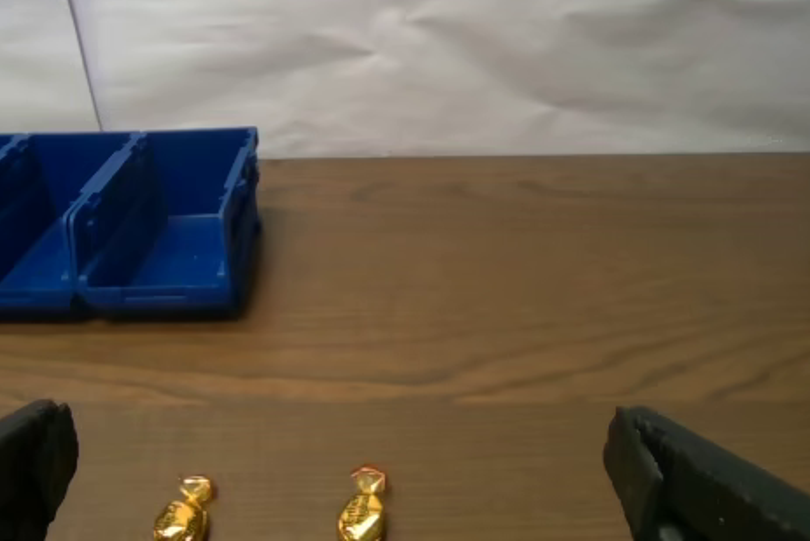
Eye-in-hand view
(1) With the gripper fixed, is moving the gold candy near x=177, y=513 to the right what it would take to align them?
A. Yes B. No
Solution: A
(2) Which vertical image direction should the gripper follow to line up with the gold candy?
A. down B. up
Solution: A
